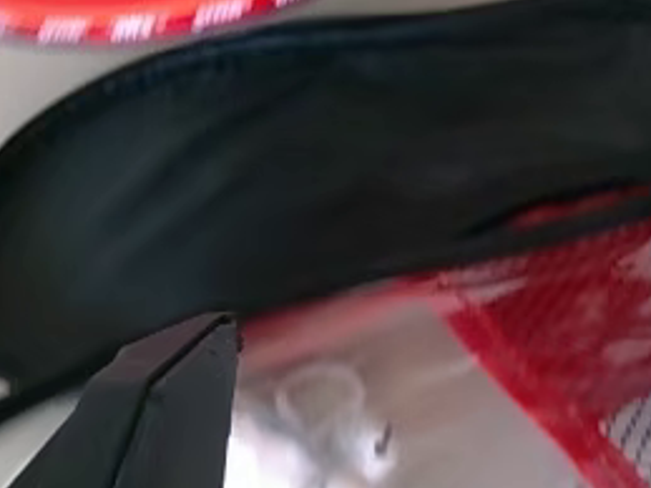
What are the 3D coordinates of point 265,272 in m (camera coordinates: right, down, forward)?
(-0.019, 0.010, 0.331)

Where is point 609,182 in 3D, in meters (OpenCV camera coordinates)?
(0.090, -0.020, 0.310)

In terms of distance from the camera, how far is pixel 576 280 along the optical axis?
0.289m

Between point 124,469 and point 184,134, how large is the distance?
303 millimetres

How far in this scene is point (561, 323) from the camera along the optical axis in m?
0.283

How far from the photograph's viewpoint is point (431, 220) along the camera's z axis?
1.065ft

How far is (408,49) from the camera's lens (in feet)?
1.255

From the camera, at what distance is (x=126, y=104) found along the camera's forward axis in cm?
40.0

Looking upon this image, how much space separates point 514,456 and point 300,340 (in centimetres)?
7.4

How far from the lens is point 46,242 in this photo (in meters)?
0.368

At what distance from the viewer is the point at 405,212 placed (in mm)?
329

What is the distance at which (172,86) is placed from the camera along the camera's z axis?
15.76 inches

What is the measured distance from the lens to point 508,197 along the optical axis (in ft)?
1.055

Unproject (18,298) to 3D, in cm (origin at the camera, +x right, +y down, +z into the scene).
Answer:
(-10.4, 1.9, 35.6)
